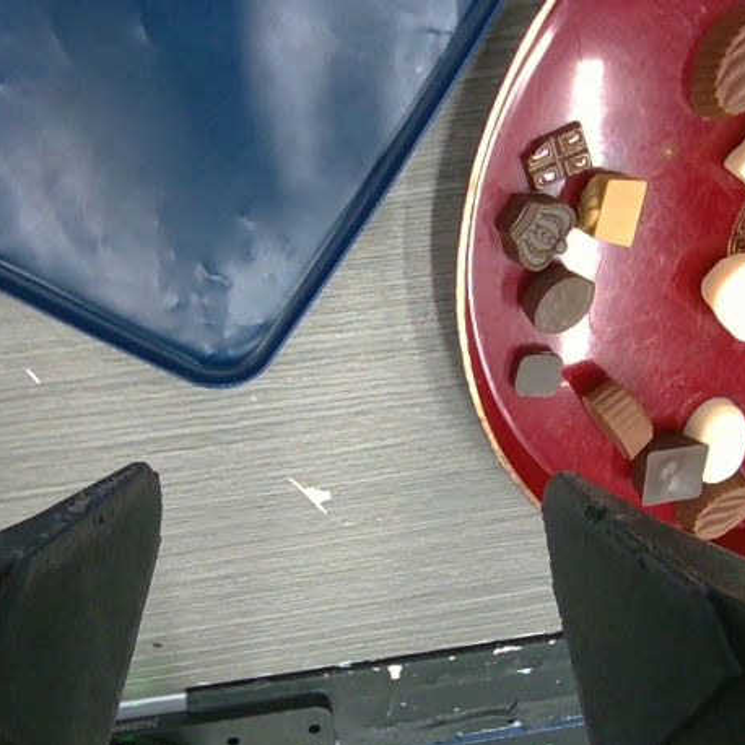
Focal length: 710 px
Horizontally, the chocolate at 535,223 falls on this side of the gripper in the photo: right
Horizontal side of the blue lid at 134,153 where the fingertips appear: right
